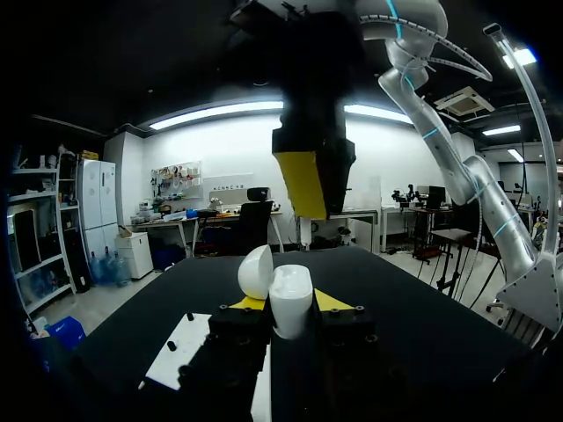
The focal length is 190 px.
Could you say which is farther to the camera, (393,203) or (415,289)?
(393,203)

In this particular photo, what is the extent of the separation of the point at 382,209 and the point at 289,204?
4.935 ft

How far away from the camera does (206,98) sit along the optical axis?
2316 millimetres

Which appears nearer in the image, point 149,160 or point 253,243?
point 253,243

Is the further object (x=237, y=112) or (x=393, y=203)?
(x=393, y=203)

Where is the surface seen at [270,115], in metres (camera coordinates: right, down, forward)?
(-0.426, -1.882, 2.902)

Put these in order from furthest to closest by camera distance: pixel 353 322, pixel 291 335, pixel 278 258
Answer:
1. pixel 278 258
2. pixel 291 335
3. pixel 353 322

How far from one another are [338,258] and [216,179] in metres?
2.88

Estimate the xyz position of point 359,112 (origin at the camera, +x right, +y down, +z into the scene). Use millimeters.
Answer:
(1150, -1928, 2750)

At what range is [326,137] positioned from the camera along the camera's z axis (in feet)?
0.26

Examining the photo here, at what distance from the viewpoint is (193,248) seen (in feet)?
7.82

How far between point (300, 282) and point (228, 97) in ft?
10.59

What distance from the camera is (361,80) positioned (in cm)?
243.4

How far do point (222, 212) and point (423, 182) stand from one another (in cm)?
395.3

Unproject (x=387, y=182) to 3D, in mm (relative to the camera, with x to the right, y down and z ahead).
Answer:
(1741, -731, 3121)

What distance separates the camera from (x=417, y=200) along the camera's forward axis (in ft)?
9.34

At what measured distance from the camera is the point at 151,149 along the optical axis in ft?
8.97

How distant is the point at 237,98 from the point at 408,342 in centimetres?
315.3

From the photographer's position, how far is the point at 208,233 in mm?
2433

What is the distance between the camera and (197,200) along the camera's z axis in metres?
2.92

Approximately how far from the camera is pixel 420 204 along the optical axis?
104.60 inches

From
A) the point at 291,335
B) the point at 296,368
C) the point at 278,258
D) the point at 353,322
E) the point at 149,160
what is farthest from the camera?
the point at 149,160

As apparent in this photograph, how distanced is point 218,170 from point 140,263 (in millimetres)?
1975
